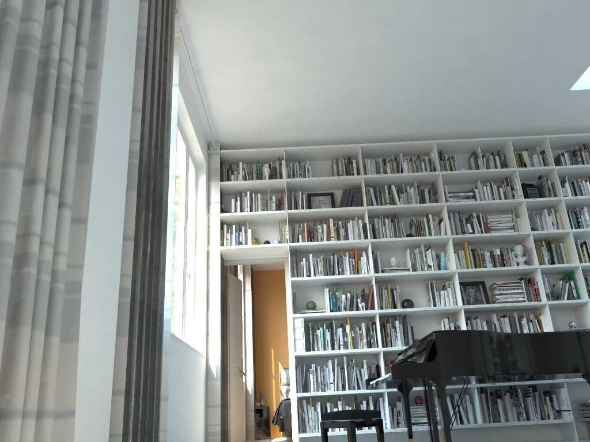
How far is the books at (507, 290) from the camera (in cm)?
529.3
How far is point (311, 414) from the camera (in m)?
4.872
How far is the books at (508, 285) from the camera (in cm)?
530.7
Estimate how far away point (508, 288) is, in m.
5.295
